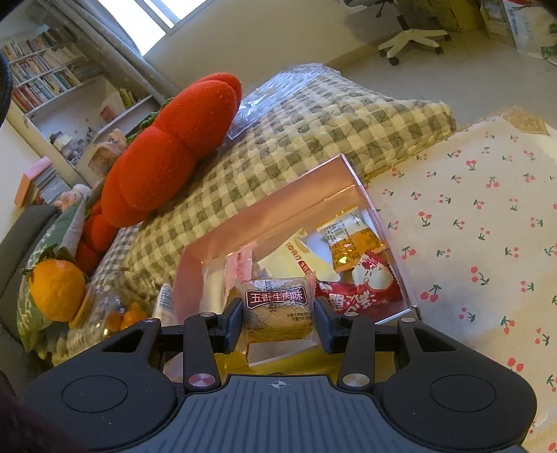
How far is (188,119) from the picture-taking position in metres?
0.354

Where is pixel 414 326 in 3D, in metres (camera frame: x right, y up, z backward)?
(0.048, -0.034, -0.078)

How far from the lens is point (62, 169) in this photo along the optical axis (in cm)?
109.3

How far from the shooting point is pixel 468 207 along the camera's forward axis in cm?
19.3

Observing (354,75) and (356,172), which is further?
(354,75)

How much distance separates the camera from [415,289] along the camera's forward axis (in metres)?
0.183

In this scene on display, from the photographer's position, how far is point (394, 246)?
0.725 feet

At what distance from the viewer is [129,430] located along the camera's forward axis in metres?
0.033

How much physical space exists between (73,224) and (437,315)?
0.770 metres

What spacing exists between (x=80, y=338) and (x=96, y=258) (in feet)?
0.923

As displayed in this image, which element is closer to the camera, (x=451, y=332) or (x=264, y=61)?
(x=451, y=332)

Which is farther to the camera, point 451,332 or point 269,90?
point 269,90

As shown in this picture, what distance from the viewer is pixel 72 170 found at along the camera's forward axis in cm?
115.3

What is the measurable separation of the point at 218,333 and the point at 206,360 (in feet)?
0.093

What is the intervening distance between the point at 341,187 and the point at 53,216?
1.171 m

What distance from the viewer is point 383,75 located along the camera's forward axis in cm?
129.8

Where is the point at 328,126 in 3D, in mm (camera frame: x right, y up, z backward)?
(62, 125, -309)

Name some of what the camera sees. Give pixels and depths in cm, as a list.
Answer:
- square beef pastry packet (277,308): 12.6 cm
- cherry-print cloth (490,215): 17.3 cm
